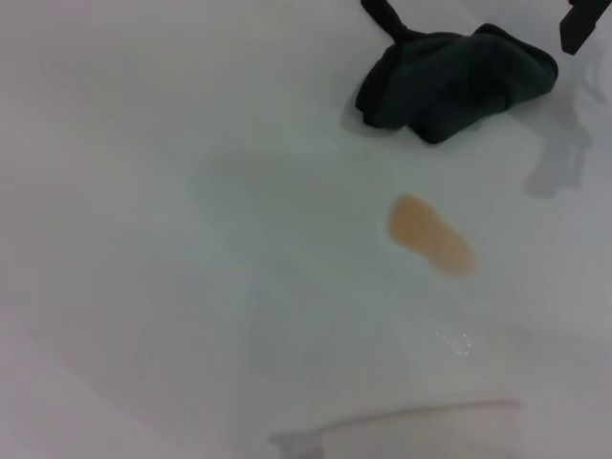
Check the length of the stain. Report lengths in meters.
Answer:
0.049
